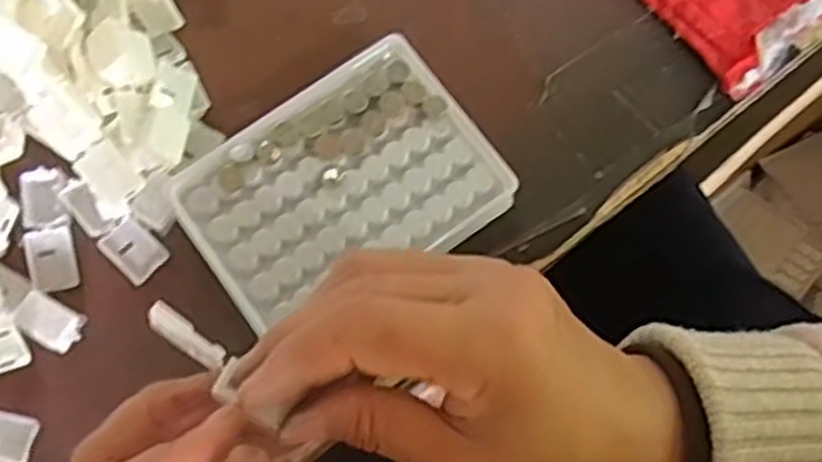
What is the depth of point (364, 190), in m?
0.369
